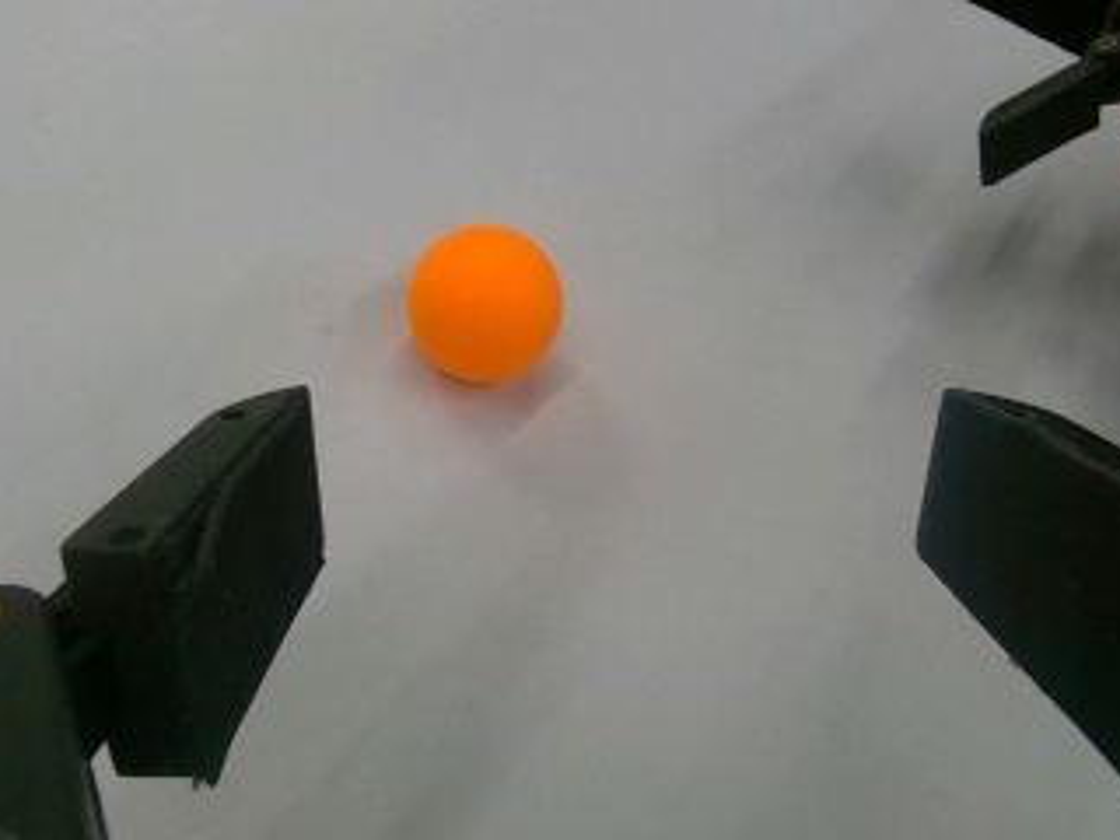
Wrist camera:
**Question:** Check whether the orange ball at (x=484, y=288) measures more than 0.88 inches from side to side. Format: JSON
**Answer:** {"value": true}

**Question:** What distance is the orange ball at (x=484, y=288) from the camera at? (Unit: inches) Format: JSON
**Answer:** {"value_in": 7.3}

